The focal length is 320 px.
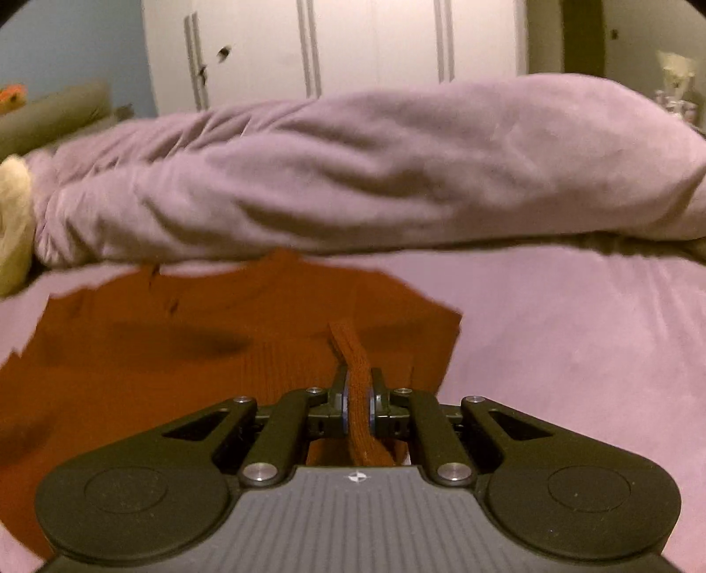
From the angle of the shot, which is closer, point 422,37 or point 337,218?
point 337,218

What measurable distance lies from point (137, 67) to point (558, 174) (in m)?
2.649

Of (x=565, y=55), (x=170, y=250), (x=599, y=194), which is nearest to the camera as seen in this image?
(x=599, y=194)

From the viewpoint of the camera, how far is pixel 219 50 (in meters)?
1.587

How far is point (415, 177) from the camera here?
0.304 meters

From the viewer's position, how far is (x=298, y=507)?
0.047 meters

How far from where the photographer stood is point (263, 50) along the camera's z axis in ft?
5.220

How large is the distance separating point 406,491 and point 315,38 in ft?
7.226

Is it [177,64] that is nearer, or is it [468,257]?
[468,257]

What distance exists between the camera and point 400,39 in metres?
1.487

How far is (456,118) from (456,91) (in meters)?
0.040

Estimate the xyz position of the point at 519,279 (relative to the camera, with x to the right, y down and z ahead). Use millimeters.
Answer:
(144, -16, 269)

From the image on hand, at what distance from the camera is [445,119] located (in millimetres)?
290

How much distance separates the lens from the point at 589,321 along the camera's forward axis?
0.719 ft

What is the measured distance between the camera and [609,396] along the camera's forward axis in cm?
16.4

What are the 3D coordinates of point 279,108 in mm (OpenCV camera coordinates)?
(-123, -294, 443)

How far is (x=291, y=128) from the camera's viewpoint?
0.381 metres

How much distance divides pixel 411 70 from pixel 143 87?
189.1 centimetres

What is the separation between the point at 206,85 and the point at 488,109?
2.270 m

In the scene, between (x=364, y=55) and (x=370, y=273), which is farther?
(x=364, y=55)

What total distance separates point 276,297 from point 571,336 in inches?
9.66

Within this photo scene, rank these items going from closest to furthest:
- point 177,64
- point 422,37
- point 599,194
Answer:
1. point 599,194
2. point 422,37
3. point 177,64

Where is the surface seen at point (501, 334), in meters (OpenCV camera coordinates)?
(0.105, 0.027, 0.225)
